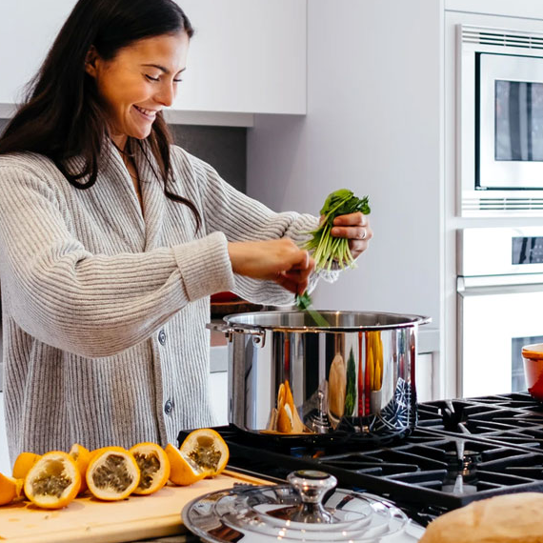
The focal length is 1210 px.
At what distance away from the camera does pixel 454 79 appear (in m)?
2.98

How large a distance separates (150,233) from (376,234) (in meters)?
1.31

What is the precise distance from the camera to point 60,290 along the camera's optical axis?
1545mm

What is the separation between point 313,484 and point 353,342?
269 mm

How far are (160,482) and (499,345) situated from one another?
1902 millimetres

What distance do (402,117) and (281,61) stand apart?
1.38 feet

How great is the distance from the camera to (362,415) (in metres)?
1.39

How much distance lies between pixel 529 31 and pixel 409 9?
34cm

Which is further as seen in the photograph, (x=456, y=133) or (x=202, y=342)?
(x=456, y=133)

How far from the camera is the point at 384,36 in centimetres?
309

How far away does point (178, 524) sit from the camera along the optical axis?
3.90 ft

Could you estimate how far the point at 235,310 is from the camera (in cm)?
318

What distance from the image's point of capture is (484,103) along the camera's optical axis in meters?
3.02

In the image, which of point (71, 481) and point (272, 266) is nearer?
point (71, 481)

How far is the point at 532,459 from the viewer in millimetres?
1378

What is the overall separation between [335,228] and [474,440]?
0.52m

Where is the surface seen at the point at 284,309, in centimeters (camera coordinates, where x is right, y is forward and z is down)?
(3, 235, 7)

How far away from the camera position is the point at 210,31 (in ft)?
10.3

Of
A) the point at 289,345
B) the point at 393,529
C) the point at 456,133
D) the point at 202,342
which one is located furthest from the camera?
the point at 456,133

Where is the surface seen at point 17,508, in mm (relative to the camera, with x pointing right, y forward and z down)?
(-259, 1239, 241)

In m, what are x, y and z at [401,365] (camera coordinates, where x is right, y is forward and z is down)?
(0.15, 1.40, 0.11)

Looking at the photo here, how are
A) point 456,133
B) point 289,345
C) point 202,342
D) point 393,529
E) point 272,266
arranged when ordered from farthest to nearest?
1. point 456,133
2. point 202,342
3. point 272,266
4. point 289,345
5. point 393,529

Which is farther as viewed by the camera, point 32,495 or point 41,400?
point 41,400
